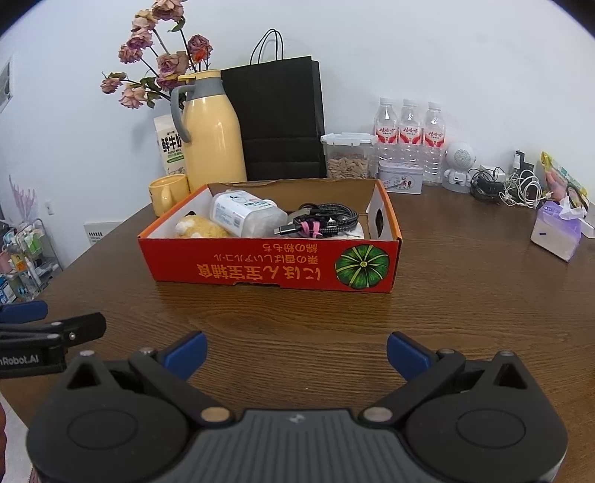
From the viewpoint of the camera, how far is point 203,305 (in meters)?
0.315

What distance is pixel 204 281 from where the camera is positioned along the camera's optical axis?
34.5 centimetres

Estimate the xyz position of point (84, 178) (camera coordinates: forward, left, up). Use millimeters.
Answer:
(951, 994, 416)

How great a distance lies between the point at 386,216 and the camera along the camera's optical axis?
0.345 meters

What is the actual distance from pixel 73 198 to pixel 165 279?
1.232 meters

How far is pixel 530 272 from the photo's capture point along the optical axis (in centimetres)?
31.6

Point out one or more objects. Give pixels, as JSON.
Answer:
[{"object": "purple tissue pack", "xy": [556, 234]}]

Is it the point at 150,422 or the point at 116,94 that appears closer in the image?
the point at 150,422

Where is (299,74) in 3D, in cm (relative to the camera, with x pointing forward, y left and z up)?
(51.3, -0.3, 43.5)

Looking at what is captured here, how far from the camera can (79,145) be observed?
85.7 centimetres

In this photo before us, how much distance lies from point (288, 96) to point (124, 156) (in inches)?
28.07

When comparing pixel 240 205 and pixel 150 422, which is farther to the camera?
pixel 240 205

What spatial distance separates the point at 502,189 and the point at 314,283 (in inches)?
24.28

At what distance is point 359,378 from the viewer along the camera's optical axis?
0.730 feet

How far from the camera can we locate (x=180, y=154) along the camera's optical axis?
64.0cm

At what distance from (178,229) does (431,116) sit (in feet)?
2.084

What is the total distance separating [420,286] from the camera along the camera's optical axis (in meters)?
0.318

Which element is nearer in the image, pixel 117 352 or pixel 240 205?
pixel 117 352
